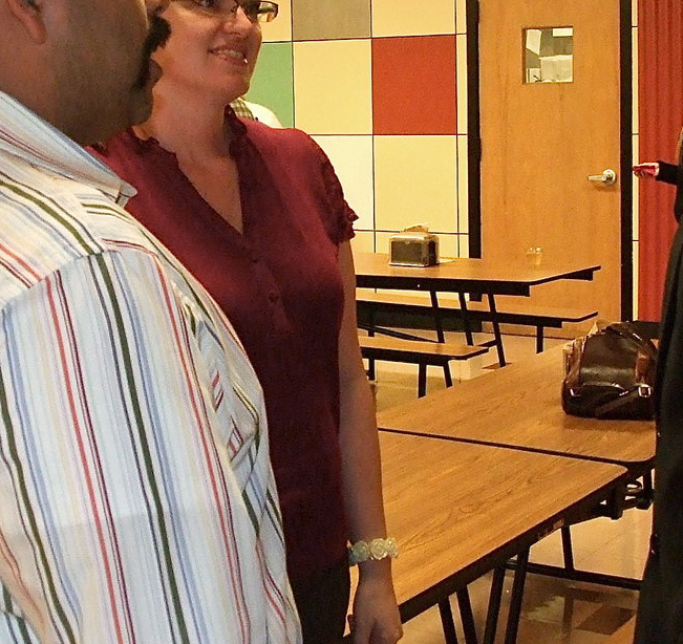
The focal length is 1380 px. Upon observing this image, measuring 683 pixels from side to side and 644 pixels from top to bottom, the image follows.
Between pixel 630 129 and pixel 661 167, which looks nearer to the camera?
pixel 661 167

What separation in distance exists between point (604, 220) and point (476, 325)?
1.07 meters

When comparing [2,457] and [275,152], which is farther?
[275,152]

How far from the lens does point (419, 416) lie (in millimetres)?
3552

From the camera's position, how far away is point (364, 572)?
2.08m

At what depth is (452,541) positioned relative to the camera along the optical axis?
8.34 ft

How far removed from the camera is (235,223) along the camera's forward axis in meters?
1.93

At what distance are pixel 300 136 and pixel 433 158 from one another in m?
7.40

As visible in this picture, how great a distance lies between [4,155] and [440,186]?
850 cm

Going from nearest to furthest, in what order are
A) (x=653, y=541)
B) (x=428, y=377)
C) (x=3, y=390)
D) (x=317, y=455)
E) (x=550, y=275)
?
(x=3, y=390) → (x=653, y=541) → (x=317, y=455) → (x=550, y=275) → (x=428, y=377)

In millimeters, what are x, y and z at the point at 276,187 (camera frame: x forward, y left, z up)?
(1991, 93, 194)

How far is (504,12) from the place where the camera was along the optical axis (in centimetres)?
895

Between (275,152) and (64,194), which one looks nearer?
(64,194)

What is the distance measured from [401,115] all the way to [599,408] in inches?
247

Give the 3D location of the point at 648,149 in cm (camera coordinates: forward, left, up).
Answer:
(862, -195, 109)

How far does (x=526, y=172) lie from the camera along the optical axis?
905 cm

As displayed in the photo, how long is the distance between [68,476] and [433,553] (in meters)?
1.63

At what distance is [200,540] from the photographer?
0.94m

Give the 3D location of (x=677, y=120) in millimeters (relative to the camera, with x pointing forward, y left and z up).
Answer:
(8483, -2097, 1263)

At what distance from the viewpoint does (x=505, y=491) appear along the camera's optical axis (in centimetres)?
285

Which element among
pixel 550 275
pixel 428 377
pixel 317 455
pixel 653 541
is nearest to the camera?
pixel 653 541

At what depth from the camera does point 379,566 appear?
2061 mm

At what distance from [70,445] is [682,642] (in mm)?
565
